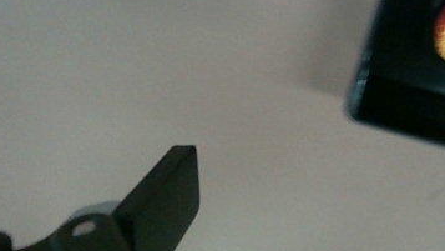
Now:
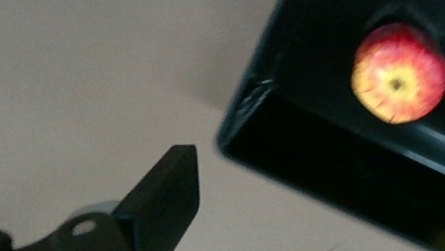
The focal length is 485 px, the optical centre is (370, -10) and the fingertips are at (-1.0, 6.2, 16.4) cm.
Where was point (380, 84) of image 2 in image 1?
out of view
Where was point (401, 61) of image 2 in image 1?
out of view
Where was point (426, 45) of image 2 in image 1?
out of view
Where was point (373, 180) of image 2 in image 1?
out of view
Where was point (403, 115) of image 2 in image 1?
out of view
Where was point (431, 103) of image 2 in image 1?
out of view
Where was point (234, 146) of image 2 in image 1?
[360, 112]
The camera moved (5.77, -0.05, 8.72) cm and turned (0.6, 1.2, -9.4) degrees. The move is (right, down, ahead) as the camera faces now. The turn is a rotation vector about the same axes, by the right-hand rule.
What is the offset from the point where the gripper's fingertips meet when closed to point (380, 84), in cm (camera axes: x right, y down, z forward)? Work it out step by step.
In image 1: out of view, so can't triangulate
Depth by eye ≈ 34.3 cm
Right of the camera = (x − centre x) × depth ÷ focal length = (380 − 370) × 34.3 ÷ 485 = 0.7 cm
Down from the camera = (y − centre y) × depth ÷ focal length = (84 − (-10)) × 34.3 ÷ 485 = 6.6 cm
From the fingertips = (right, down, depth) − fingertips = (0.7, 6.6, 34.3) − (-1.0, 6.2, 16.4) = (1.7, 0.4, 17.9) cm
Between the fingers? no
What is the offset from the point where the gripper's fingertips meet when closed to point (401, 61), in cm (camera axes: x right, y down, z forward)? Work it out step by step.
In image 1: out of view, so can't triangulate
Depth by eye ≈ 34.1 cm
Right of the camera = (x − centre x) × depth ÷ focal length = (401 − 370) × 34.1 ÷ 485 = 2.2 cm
Down from the camera = (y − centre y) × depth ÷ focal length = (61 − (-10)) × 34.1 ÷ 485 = 5.0 cm
From the fingertips = (right, down, depth) − fingertips = (2.2, 5.0, 34.1) − (-1.0, 6.2, 16.4) = (3.2, -1.2, 17.7) cm
Between the fingers? no
